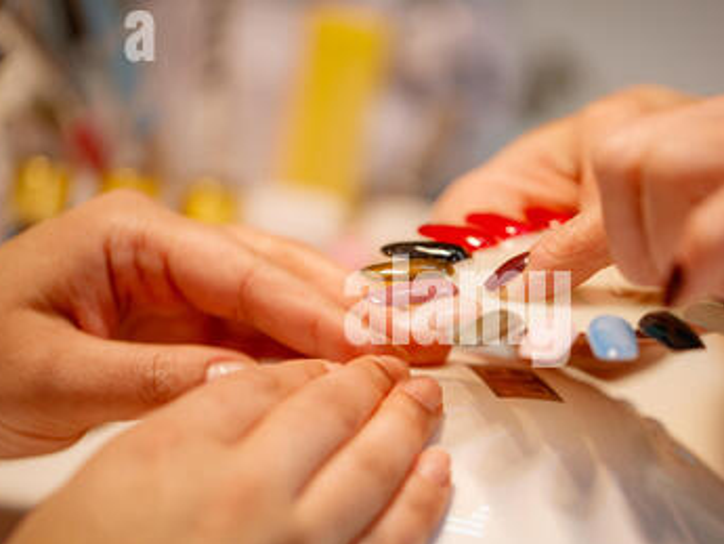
Prompt: How far off is the glossy artificial nail at (408,269) from whoever took this picture?
[1] 11 in
[2] 19 in
Response: 1

Prompt: Checking: how far is the red nail sample at (460,236) from the black nail sample at (427,250)? Round it.
Response: 1 in

Prompt: What's farther from the viewpoint: the black nail sample at (427,250) or pixel (565,542)?
[1] the black nail sample at (427,250)
[2] pixel (565,542)
Response: 1

